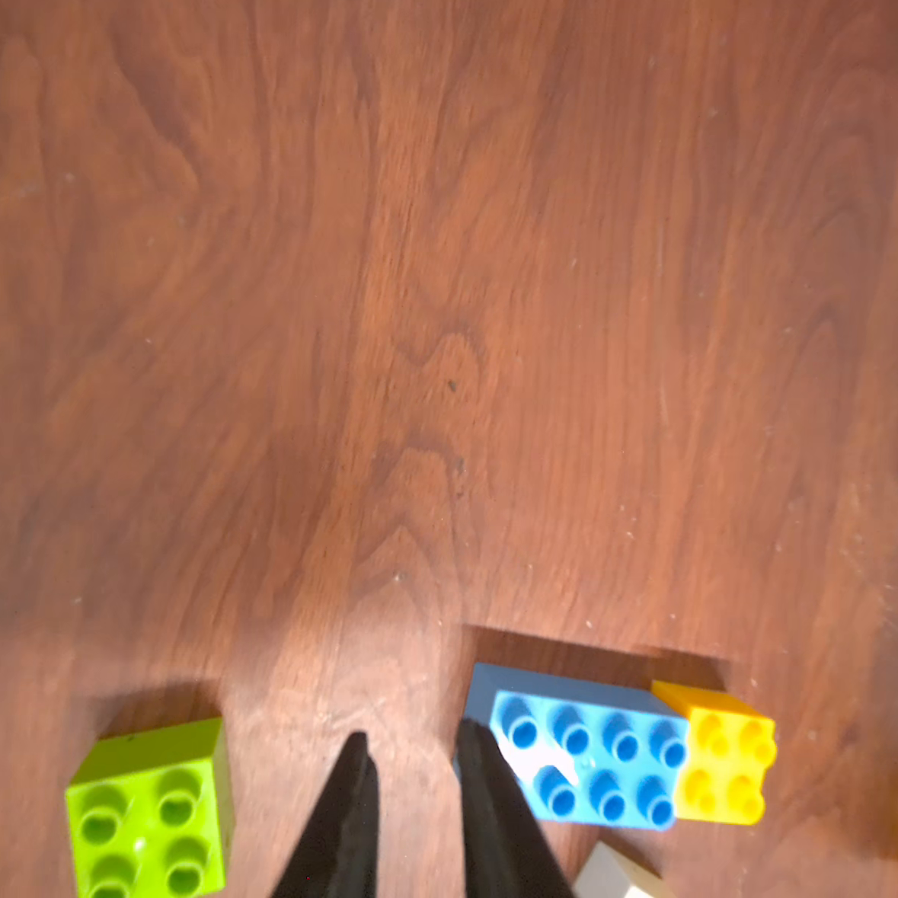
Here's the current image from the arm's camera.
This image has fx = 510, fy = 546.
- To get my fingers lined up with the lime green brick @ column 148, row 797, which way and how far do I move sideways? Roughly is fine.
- 6 centimetres to the left, more or less.
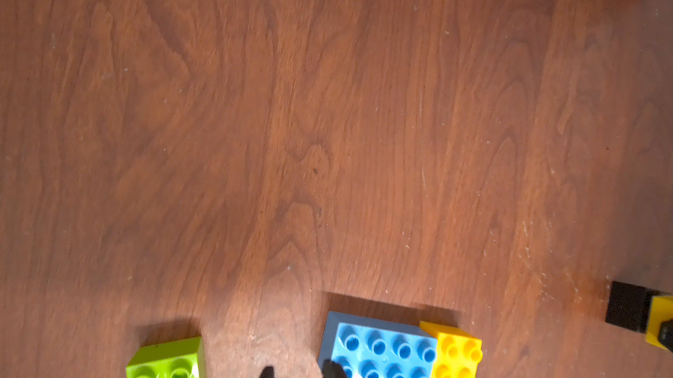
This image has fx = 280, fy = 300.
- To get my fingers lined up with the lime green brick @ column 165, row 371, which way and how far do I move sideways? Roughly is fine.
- 7 centimetres to the left, more or less.
